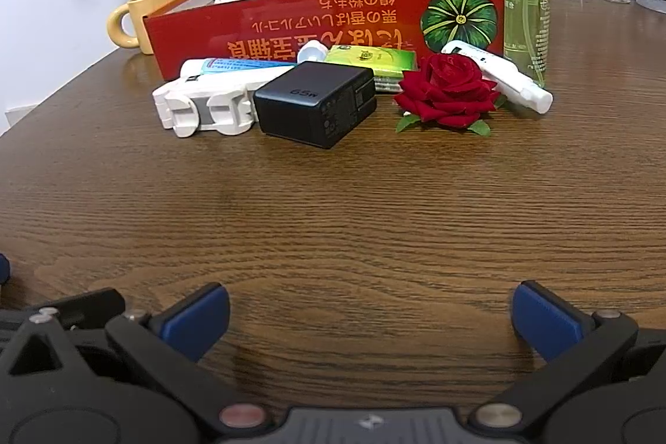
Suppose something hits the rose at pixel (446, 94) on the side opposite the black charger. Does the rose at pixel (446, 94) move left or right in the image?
left
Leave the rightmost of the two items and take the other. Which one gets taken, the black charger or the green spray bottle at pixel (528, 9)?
the black charger
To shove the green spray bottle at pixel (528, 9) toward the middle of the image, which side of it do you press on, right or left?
right
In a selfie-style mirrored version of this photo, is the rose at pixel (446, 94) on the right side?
no
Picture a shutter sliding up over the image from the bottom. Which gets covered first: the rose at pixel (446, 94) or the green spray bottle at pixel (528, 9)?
the rose
